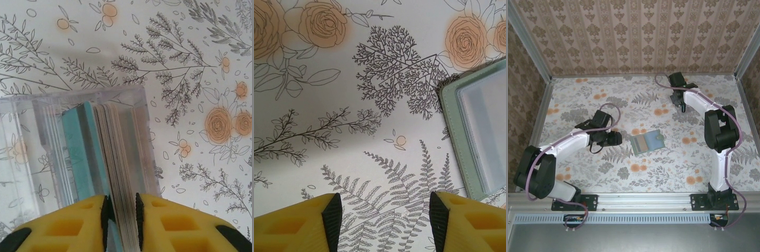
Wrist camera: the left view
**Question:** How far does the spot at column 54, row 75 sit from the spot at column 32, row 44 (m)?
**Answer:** Approximately 0.026 m.

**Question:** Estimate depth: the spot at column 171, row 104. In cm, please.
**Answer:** I'd say 19.7 cm.

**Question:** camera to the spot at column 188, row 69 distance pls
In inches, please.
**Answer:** About 8.1 in.

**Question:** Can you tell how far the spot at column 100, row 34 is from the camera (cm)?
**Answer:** Maybe 16.7 cm.

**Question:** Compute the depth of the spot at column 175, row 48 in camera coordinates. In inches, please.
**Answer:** 7.9 in from the camera.

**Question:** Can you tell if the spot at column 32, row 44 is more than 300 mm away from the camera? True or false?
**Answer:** False.

